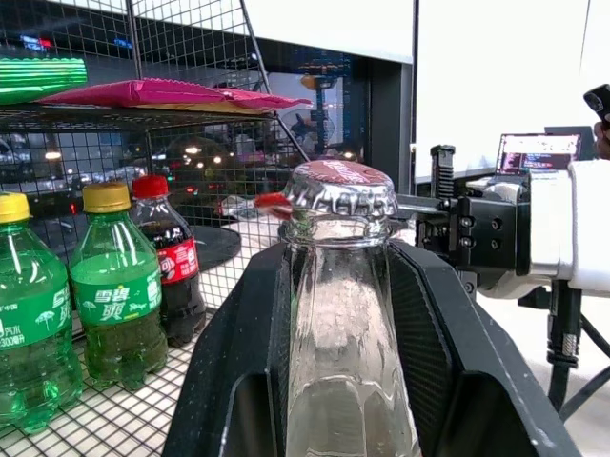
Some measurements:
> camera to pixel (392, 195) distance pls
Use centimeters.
10.0 centimeters
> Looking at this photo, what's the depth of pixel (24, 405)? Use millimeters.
243 millimeters
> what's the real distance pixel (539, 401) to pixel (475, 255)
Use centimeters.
12.3 centimeters
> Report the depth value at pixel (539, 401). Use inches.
2.5 inches
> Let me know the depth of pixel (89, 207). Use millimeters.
256 millimeters
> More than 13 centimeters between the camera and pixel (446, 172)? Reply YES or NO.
YES
